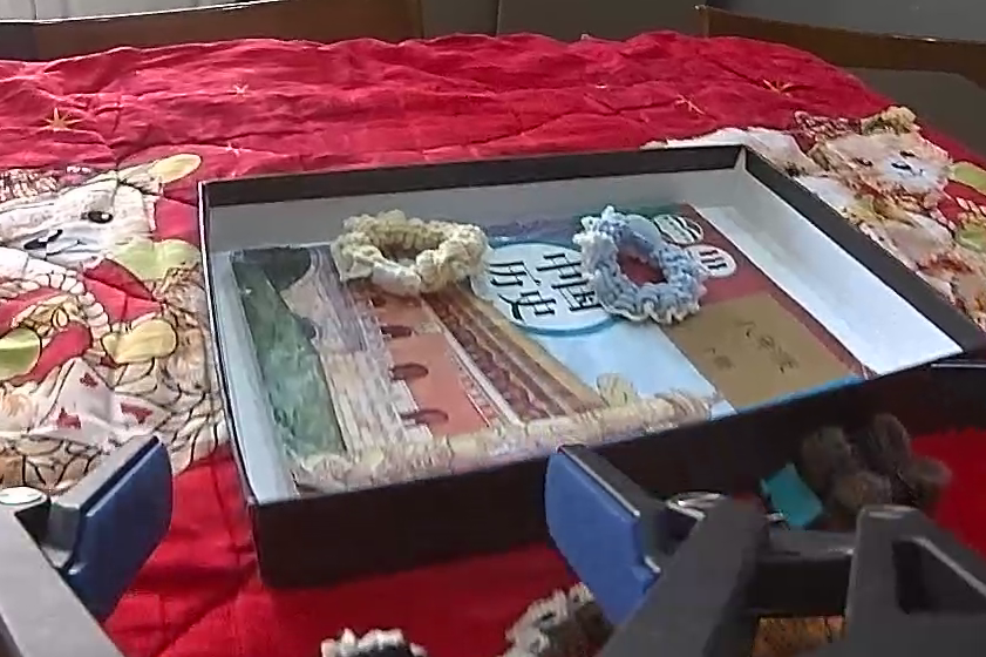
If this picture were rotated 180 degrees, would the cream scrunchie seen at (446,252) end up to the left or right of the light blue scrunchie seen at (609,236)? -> Right
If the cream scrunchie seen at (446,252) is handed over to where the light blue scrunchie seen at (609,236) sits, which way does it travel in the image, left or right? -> Right
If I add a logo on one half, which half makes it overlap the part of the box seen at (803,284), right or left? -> Right
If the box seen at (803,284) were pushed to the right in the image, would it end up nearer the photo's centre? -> No
